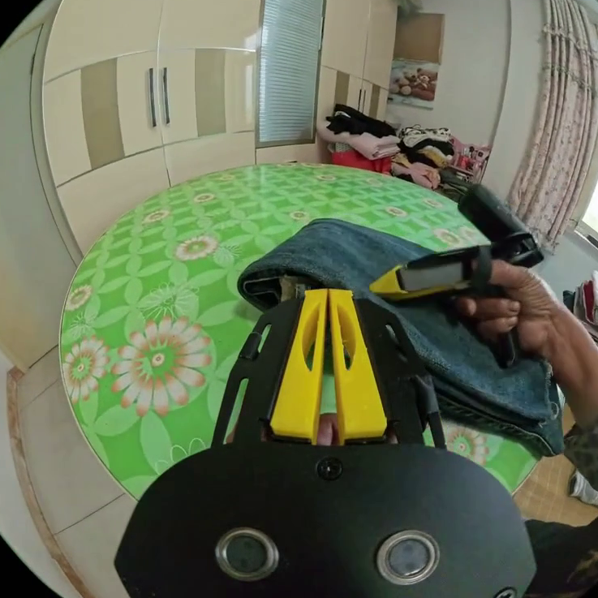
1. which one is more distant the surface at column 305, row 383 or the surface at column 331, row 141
the surface at column 331, row 141
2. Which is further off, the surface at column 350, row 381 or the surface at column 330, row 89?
the surface at column 330, row 89
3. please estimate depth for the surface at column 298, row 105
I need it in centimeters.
121 cm
